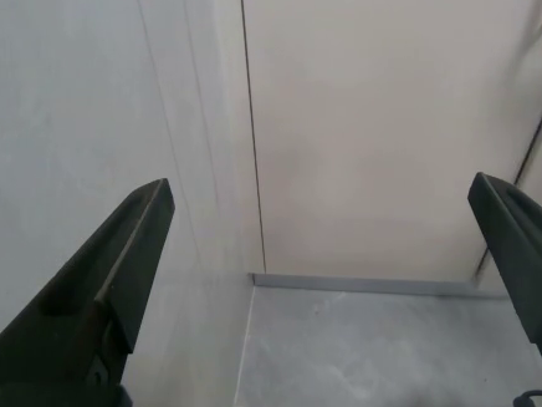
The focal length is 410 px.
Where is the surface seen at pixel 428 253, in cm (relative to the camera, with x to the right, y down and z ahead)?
(31.1, 9.8, 78.4)

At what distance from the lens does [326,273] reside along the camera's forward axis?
84.2cm

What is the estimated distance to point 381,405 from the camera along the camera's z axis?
2.355 ft

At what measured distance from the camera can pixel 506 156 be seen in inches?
24.67

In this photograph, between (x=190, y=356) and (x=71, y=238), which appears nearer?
(x=71, y=238)

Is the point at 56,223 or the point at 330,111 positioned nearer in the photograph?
the point at 56,223

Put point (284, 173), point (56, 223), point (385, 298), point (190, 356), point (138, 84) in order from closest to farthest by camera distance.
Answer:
1. point (56, 223)
2. point (138, 84)
3. point (190, 356)
4. point (284, 173)
5. point (385, 298)

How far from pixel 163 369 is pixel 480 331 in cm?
68.9

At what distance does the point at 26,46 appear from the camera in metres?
0.21

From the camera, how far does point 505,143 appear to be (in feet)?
2.01

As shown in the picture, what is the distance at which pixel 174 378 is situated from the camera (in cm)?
43.3

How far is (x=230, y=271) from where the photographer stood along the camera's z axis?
682 mm

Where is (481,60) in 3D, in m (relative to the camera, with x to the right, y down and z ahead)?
(0.286, -0.194, 0.534)

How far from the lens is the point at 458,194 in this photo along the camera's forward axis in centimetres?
68.3

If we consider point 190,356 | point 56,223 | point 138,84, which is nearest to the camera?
point 56,223

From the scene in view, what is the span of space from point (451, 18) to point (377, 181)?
27.0 cm

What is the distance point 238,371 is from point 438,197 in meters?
0.49

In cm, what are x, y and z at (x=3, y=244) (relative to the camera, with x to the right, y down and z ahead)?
(-13.0, 2.0, 20.3)

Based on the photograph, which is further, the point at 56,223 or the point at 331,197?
the point at 331,197

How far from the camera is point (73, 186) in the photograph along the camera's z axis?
0.26m

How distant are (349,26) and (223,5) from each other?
0.544 feet

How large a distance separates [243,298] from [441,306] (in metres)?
0.43

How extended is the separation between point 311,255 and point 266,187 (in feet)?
0.62
